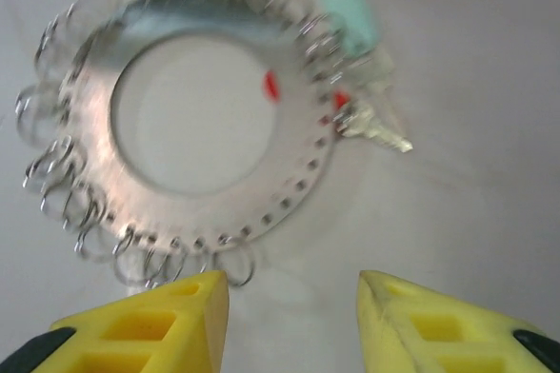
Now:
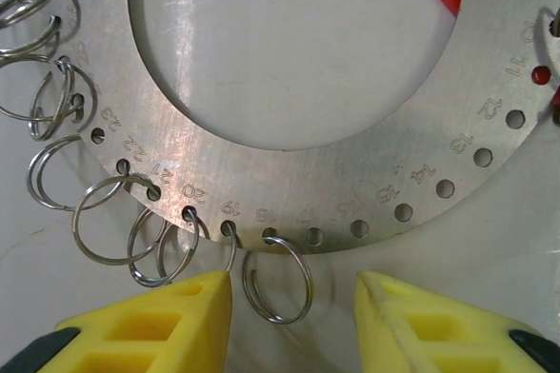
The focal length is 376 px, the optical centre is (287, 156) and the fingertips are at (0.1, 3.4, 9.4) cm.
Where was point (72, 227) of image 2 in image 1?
[114, 271]
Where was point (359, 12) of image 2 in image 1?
[234, 115]
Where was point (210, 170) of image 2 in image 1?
[181, 214]
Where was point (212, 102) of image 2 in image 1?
[172, 177]
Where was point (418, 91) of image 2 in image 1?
[273, 143]
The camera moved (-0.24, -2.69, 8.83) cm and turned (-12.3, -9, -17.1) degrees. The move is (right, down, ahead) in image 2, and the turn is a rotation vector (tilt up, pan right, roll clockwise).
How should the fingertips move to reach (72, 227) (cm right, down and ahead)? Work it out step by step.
Match in image 1: (114, 271)
Lens distortion: small
Without the rotation = (114, 271) rotated by (12.3, 9, 17.1) degrees = (172, 142)
Shift in x = 172 - 72 = 100 px
Pixels from centre = 172 - 287 = -115 px
Depth = (focal length × move right - pixels from centre × move ahead) / shift = (376 × (-0.24) - (-115) × 8.83) / 100 = (-90.24 - (-1015.45)) / 100 = 925.21 / 100 = 9.3 cm
Right of the camera = (x - centre x) × depth / focal length = (72 - 287) × 9.3 / 376 = -5.3 cm
Down from the camera = (y - centre y) × depth / focal length = (227 - 156) × 9.3 / 376 = 1.8 cm
From the fingertips = (right, down, depth) - fingertips = (-5.3, 1.8, 9.3) - (0.1, 3.4, 9.4) = (-5.4, -1.6, -0.1) cm
If I closed now, would that point be between the fingertips? no
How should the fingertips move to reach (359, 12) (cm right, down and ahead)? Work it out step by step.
Match in image 1: (234, 115)
Lens distortion: small
Without the rotation = (234, 115) rotated by (12.3, 9, 17.1) degrees = (319, 26)
Shift in x = 319 - 359 = -40 px
Pixels from centre = 319 - 287 = 32 px
Depth = (focal length × move right - pixels from centre × move ahead) / shift = (376 × (-0.24) - 32 × 8.83) / (-40) = (-90.24 - 282.56) / (-40) = -372.8 / (-40) = 9.3 cm
Right of the camera = (x - centre x) × depth / focal length = (359 - 287) × 9.3 / 376 = 1.8 cm
Down from the camera = (y - centre y) × depth / focal length = (12 - 156) × 9.3 / 376 = -3.6 cm
From the fingertips = (right, down, depth) - fingertips = (1.8, -3.6, 9.3) - (0.1, 3.4, 9.4) = (1.7, -7.0, -0.1) cm
If I closed now, would that point be between the fingertips? no
